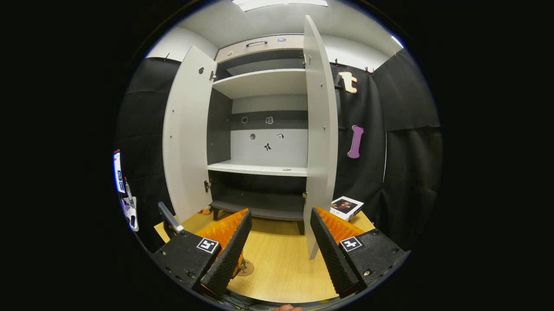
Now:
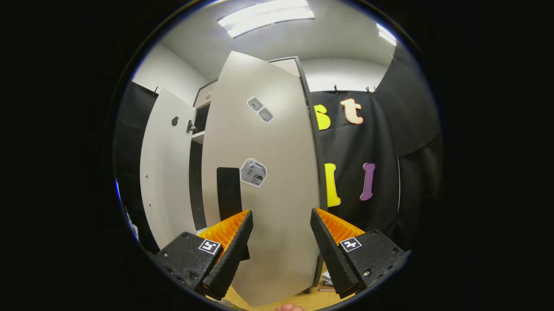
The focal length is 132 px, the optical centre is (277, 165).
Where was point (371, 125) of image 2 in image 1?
[364, 97]
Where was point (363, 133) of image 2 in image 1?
[356, 101]
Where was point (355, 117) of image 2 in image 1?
[350, 87]
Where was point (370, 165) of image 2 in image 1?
[358, 128]
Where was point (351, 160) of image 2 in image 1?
[342, 119]
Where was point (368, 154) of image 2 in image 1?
[359, 120]
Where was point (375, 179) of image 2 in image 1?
[362, 143]
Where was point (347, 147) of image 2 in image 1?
[340, 109]
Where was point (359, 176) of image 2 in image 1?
[347, 134]
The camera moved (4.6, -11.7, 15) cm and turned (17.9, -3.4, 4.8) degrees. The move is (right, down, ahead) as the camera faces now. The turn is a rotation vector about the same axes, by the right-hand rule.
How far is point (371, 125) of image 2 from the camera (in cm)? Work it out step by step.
In image 1: (364, 97)
Lens distortion: too large to triangulate
Depth ≈ 68.9 cm
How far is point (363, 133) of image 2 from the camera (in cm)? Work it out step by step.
In image 1: (356, 101)
Lens distortion: too large to triangulate
Depth ≈ 69.1 cm
